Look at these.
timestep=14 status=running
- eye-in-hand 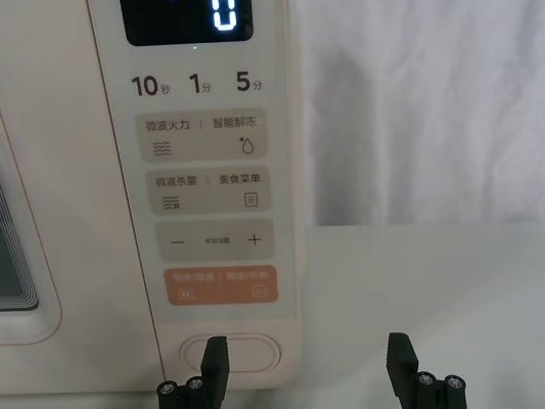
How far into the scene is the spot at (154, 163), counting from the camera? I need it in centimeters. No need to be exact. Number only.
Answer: 19
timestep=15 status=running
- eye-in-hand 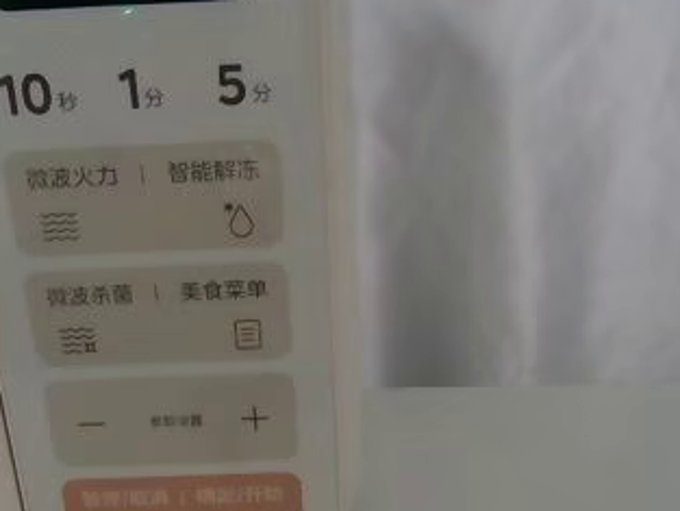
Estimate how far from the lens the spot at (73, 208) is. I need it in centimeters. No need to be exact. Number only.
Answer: 19
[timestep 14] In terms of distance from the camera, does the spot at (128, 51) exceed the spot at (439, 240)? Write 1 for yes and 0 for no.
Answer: 0
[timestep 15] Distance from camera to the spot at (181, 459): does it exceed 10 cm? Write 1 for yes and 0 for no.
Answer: 1
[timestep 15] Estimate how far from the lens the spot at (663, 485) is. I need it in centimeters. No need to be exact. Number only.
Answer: 38
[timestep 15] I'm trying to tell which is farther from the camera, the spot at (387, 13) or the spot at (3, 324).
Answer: spot at (387, 13)
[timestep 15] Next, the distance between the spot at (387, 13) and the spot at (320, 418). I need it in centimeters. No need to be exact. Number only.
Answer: 36
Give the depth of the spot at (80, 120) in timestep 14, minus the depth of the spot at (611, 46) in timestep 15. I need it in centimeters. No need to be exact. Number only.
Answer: -33
